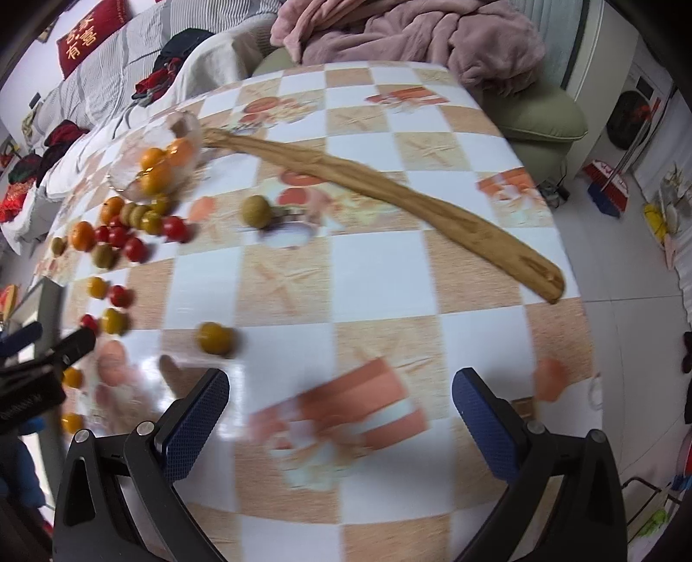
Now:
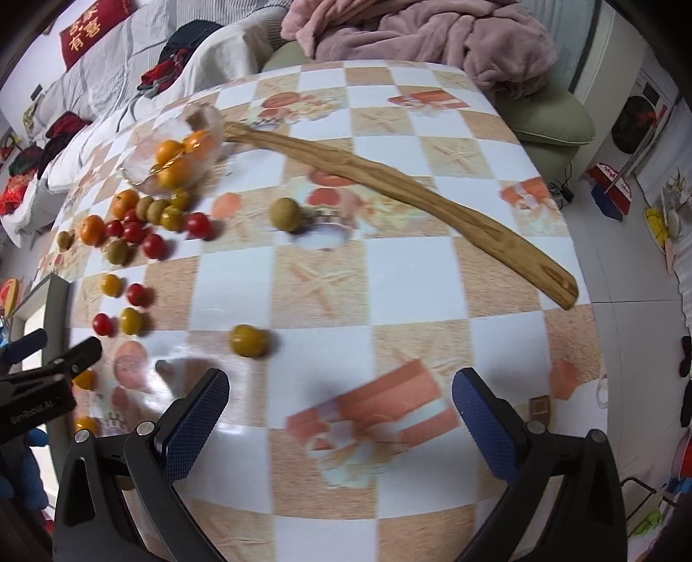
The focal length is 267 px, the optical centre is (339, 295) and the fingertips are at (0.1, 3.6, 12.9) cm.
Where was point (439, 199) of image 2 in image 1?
[409, 193]
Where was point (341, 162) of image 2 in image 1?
[310, 161]
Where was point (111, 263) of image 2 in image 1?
[98, 267]
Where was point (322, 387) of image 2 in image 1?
[283, 385]
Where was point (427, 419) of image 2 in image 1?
[392, 421]
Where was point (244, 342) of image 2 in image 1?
[210, 340]
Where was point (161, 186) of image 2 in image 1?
[143, 192]
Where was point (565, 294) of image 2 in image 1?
[549, 287]
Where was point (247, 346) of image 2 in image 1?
[213, 343]
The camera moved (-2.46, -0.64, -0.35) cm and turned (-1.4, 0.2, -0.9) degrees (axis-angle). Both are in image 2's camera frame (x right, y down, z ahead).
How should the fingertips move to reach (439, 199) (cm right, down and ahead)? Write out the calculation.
Same point in image 1: (409, 193)
Lens distortion: too large to triangulate
Depth by eye ≈ 18.6 cm
Right of the camera ≈ 7.7 cm
Down from the camera ≈ -7.4 cm
Offset = (right, down, depth) − fingertips = (7.7, -7.4, 18.6) − (0.1, 3.6, 12.9) = (7.6, -11.0, 5.7) cm
Between the fingers? no
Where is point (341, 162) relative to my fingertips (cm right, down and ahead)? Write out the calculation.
Same point in image 1: (310, 161)
Lens distortion: too large to triangulate
Depth by eye ≈ 20.9 cm
Right of the camera ≈ 0.1 cm
Down from the camera ≈ -11.5 cm
Offset = (right, down, depth) − fingertips = (0.1, -11.5, 20.9) − (0.1, 3.6, 12.9) = (0.0, -15.1, 8.0) cm
Between the fingers? no
